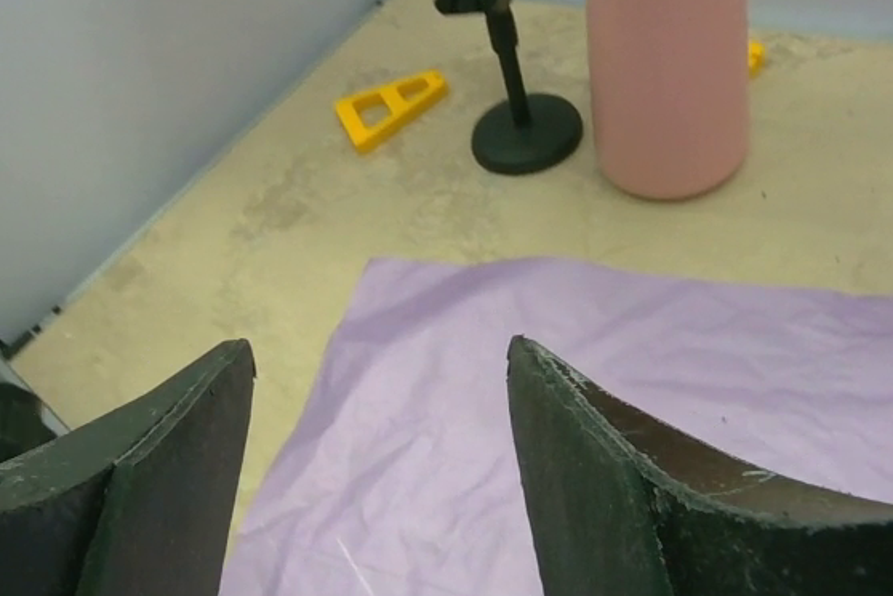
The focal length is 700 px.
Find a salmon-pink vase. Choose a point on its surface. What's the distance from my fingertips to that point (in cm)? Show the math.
Where the fingertips would meet: at (372, 394), depth ≈ 14.8 cm
Salmon-pink vase: at (666, 16), depth ≈ 46.5 cm
Ahead = object depth - fingertip depth = 46.5 - 14.8 = 31.7 cm
Right of the fingertips ≈ 19.4 cm
Down from the fingertips ≈ -19.7 cm
Total distance = √(ahead² + right² + down²) = √(31.7² + 19.4² + (-19.7)²) = 42.1 cm
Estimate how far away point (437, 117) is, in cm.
76.6
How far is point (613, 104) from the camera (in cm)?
54.4
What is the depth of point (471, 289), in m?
0.584
